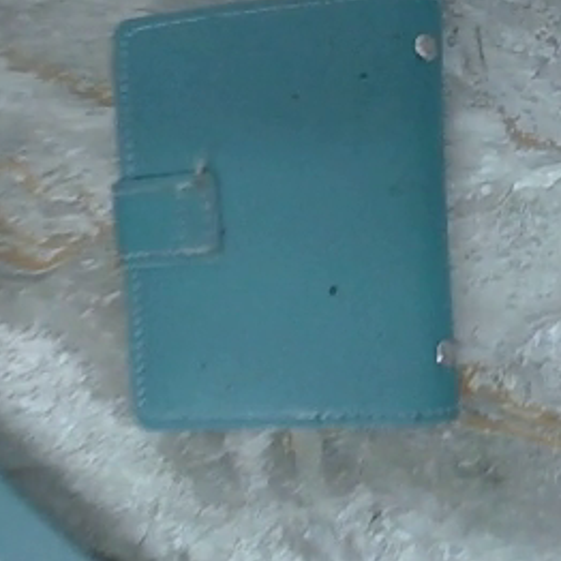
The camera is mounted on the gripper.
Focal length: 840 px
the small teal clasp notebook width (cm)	8.0
